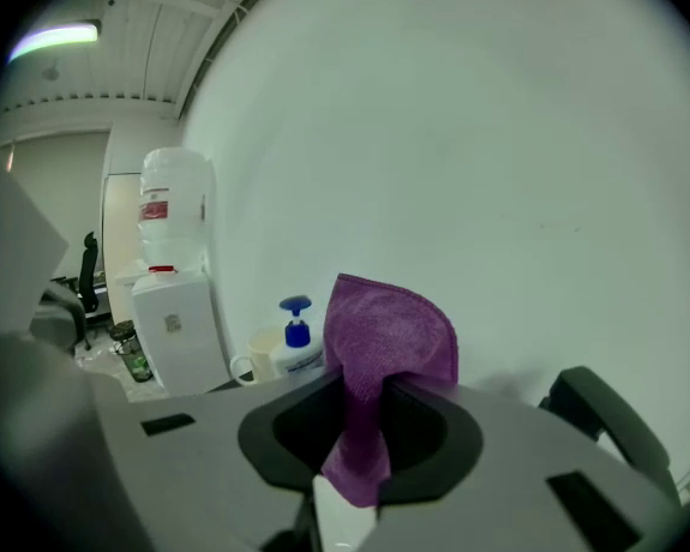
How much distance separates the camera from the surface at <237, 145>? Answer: Approximately 38.6 centimetres
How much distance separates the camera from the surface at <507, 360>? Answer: Approximately 12.0 centimetres
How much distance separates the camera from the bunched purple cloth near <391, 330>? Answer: Approximately 9.4 centimetres
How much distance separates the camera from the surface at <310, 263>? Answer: Approximately 25.7 centimetres
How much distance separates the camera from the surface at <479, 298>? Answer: Approximately 13.3 centimetres
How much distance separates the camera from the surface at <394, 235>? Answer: Approximately 17.5 centimetres
